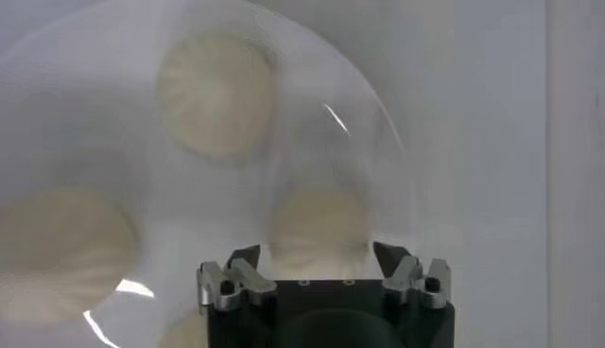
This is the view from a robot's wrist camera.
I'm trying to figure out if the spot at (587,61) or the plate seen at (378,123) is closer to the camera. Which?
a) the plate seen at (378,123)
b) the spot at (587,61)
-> a)
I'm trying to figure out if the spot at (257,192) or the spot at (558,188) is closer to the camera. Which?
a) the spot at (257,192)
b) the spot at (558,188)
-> a)
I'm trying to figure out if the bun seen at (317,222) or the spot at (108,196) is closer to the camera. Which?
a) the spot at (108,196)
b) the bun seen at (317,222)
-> a)
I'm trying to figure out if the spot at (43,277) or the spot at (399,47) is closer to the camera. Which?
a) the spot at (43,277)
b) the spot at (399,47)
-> a)
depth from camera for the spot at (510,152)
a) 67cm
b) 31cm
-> b)
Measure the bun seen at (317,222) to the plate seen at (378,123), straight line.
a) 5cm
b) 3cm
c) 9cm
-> c)
